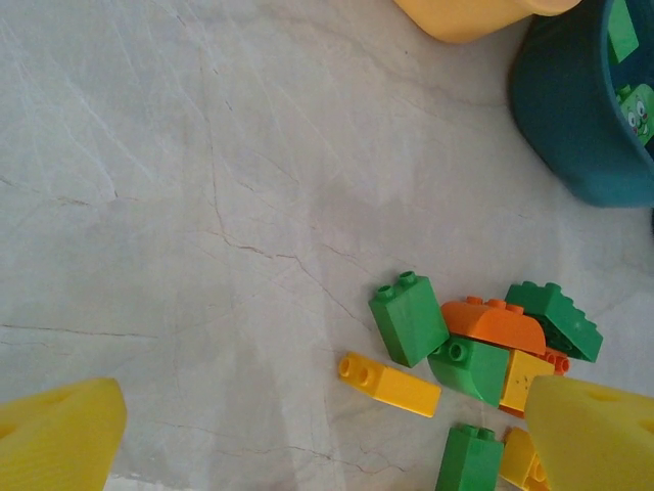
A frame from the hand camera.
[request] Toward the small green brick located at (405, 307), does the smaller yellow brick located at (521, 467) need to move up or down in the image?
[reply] up
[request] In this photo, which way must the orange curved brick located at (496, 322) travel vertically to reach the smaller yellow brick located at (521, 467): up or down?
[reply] down
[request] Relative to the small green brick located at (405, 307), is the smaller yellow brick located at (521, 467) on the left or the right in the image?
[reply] right
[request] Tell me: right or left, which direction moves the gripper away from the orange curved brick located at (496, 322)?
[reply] left
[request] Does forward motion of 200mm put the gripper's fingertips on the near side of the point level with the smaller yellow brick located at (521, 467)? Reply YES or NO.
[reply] NO
